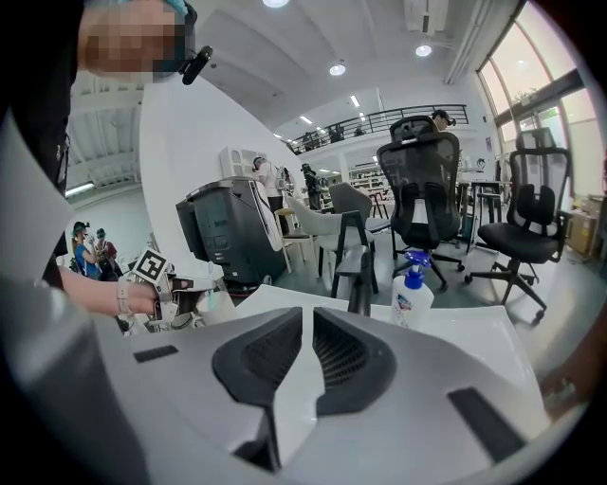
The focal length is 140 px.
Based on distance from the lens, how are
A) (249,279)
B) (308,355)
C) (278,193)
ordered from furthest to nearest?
(278,193) > (249,279) > (308,355)

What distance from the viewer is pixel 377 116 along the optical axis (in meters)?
4.165

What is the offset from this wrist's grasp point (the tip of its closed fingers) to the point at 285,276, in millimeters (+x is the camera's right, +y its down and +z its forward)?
(-227, 336, 1356)

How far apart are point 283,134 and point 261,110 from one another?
160.3 cm

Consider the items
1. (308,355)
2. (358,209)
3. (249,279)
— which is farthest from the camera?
(249,279)

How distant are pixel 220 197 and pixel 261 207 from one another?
1.301 feet

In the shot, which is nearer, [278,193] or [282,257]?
[282,257]

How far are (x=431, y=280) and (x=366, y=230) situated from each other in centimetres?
65.7

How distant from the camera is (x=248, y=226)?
1174 mm

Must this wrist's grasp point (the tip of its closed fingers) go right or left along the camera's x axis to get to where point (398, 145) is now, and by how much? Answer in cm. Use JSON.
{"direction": "right", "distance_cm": 53.8}

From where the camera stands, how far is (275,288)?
46.6cm

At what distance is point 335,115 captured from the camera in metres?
4.902

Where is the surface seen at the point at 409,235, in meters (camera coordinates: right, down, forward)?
(0.686, -0.025, 0.858)

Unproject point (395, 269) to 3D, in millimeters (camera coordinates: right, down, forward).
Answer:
(712, 248, 1048)

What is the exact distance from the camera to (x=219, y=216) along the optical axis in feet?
3.413

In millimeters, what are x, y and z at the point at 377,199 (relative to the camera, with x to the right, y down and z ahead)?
(1490, -852, 2838)

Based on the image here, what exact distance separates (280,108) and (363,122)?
336.3 cm

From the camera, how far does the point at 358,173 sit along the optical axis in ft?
16.794

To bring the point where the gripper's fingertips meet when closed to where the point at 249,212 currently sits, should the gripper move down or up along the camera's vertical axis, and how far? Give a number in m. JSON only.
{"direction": "up", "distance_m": 0.284}

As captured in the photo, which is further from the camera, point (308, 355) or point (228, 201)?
point (228, 201)

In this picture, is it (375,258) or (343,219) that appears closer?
(343,219)

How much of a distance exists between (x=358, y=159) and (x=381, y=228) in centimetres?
524.2

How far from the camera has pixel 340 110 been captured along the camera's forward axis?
4636 millimetres

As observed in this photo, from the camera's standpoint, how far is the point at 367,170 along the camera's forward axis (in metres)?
4.920

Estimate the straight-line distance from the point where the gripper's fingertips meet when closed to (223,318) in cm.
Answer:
28.1

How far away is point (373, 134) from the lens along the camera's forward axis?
166.49 inches

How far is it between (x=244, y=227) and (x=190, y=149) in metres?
1.905
